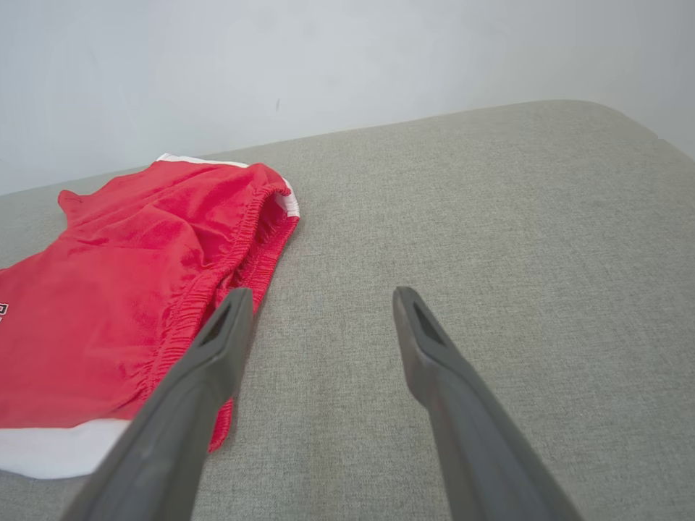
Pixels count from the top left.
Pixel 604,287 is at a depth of 212 mm.
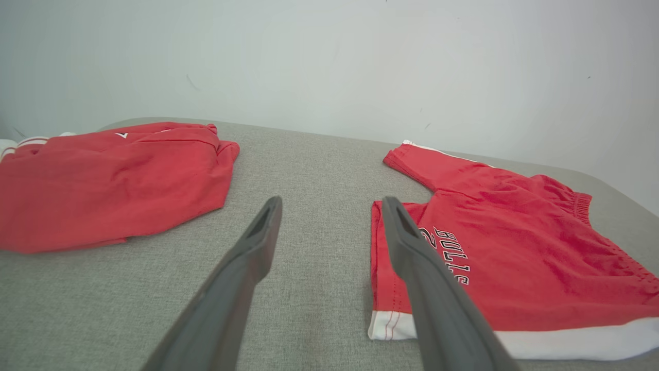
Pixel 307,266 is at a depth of 210 mm.
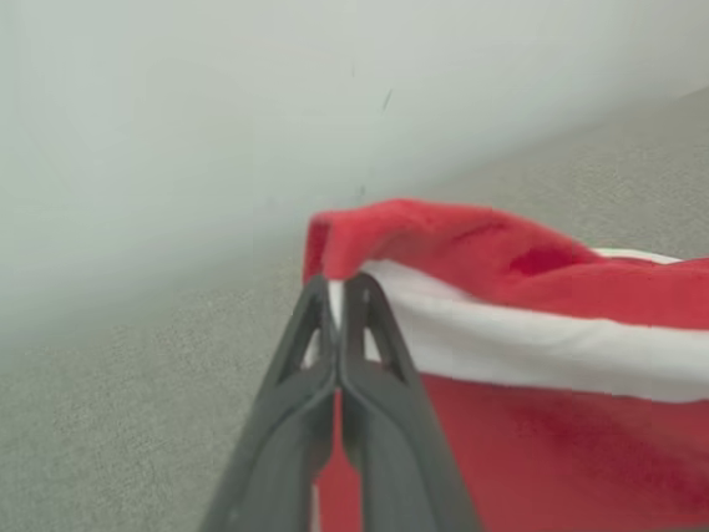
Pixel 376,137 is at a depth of 515 mm.
